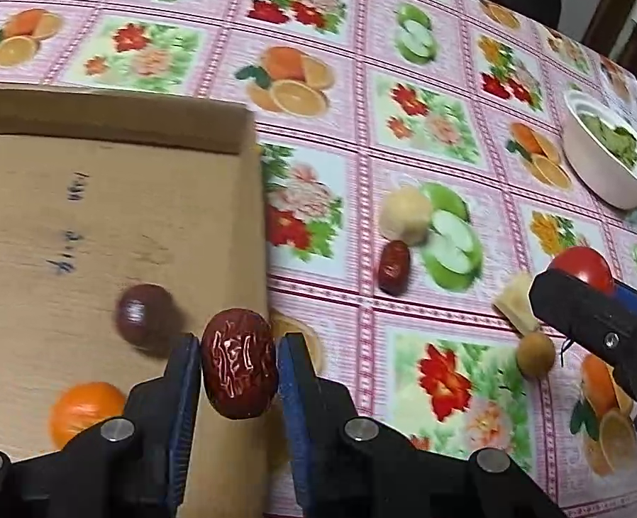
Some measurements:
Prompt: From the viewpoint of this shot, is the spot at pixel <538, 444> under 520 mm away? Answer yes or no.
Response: yes

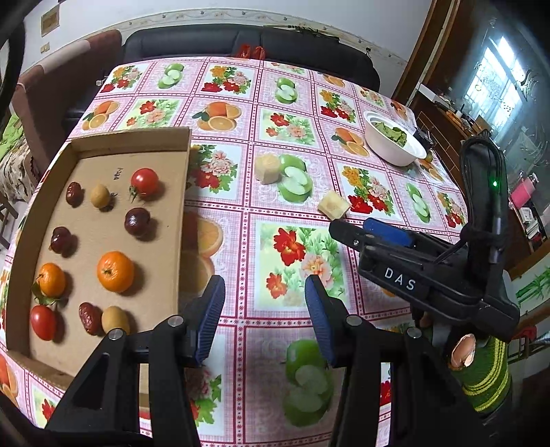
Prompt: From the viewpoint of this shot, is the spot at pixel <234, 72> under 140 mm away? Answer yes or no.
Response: no

